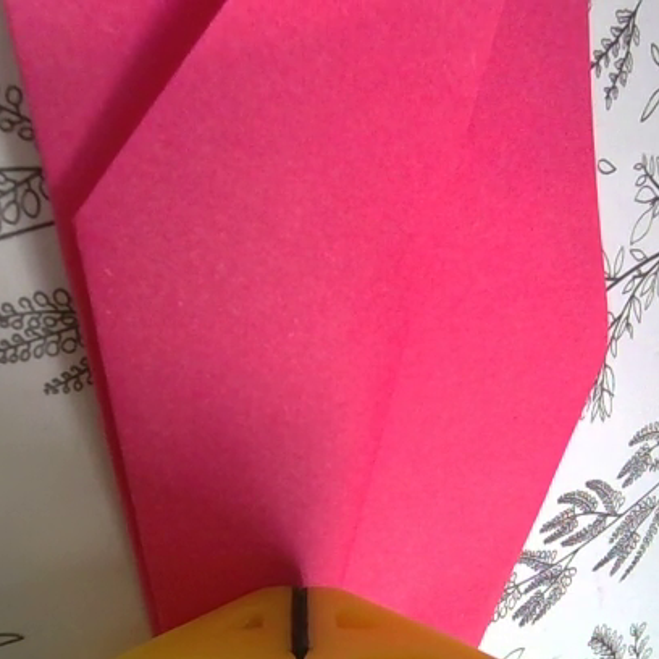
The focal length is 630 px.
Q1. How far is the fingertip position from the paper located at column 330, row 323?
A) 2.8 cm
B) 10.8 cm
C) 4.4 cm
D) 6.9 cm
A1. C)

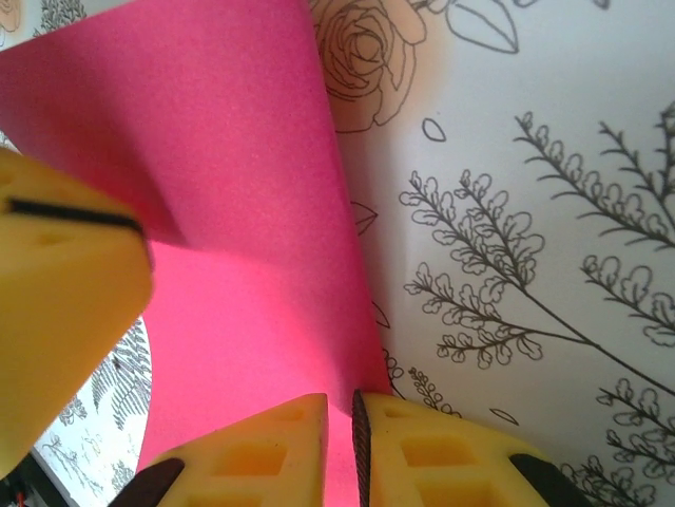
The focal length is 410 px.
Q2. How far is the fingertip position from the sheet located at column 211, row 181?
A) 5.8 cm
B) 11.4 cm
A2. A)

